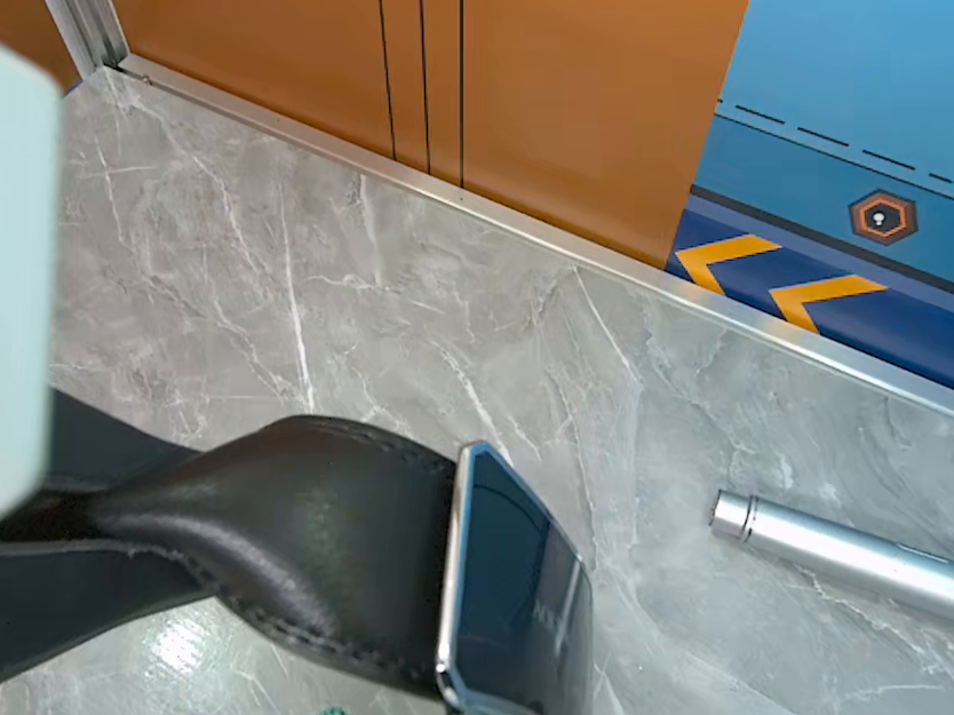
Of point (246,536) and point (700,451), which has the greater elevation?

point (246,536)

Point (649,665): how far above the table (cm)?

0.0 centimetres

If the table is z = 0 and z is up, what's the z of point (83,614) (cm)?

38.8 centimetres

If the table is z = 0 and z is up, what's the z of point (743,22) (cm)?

20.9 centimetres

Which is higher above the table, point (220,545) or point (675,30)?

point (220,545)

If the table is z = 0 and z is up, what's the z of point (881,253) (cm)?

7.9 centimetres

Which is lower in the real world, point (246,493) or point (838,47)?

point (838,47)

